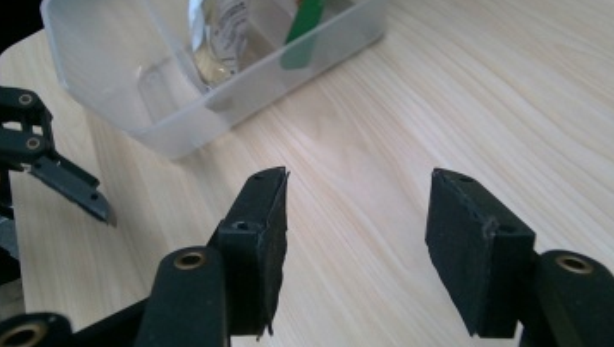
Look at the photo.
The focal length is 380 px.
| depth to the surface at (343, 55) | 11.8 in |
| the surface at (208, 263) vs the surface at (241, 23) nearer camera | the surface at (208, 263) |
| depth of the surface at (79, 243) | 11.2 in |
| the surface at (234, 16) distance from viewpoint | 10.5 in |
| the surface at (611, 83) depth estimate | 9.5 in |
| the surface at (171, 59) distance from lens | 14.2 in |
